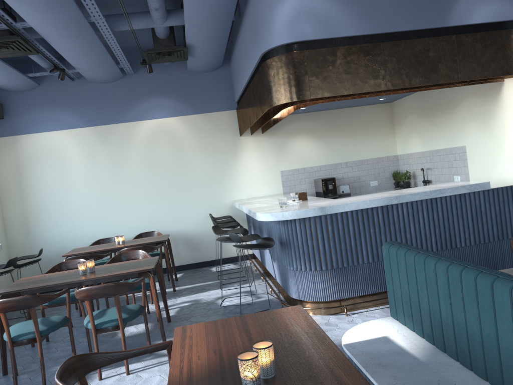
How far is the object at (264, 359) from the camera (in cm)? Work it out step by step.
Opposite edges: (261, 340), (270, 377)
Real span: about 14.4 cm
Span in the image = sqrt((270 - 261)^2 + (377 - 340)^2) = 38 px
Focal length: about 440 px
Depth = focal length * real span / span in the image = 440 * 14.4 / 38 = 166.7 cm
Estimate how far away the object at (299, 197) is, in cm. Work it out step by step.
Opposite edges: (291, 197), (307, 196)
Real span: about 20.2 cm
Span in the image = sqrt((307 - 291)^2 + (197 - 196)^2) = 16 px
Depth = focal length * real span / span in the image = 440 * 20.2 / 16 = 555.5 cm
